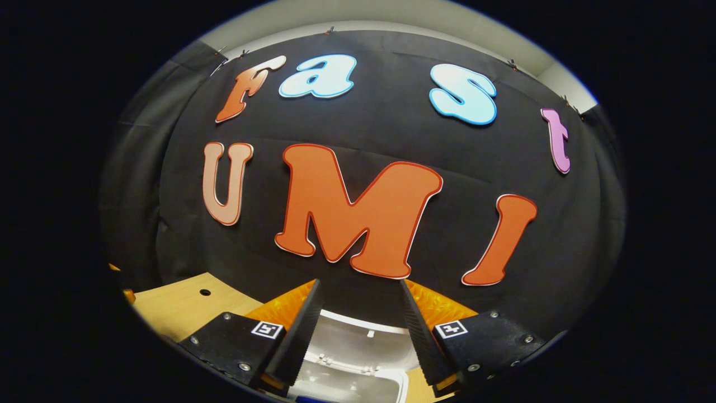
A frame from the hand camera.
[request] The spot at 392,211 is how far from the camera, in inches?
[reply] About 13.9 inches.
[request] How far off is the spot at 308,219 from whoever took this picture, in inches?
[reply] About 15.6 inches.
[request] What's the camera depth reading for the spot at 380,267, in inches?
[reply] About 15.0 inches.
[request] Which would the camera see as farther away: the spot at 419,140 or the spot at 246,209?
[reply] The spot at 246,209.
